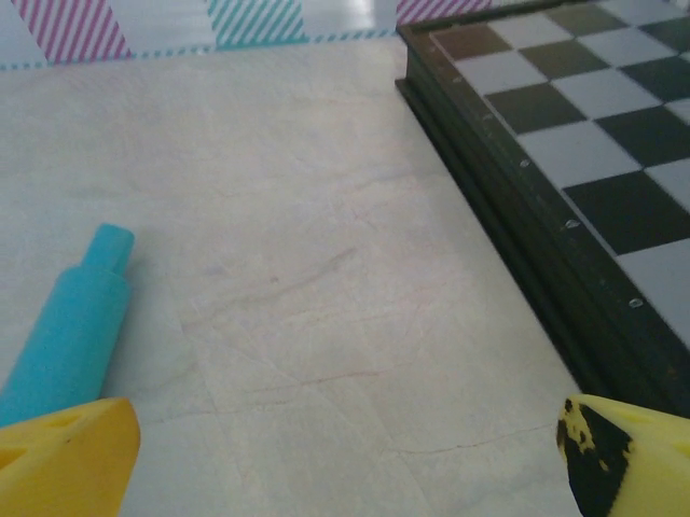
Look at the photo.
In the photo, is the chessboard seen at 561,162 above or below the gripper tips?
Above
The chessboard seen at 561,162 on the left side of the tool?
No
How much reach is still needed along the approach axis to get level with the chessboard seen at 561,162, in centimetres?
12.7 centimetres
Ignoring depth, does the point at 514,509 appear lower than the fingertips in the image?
Yes
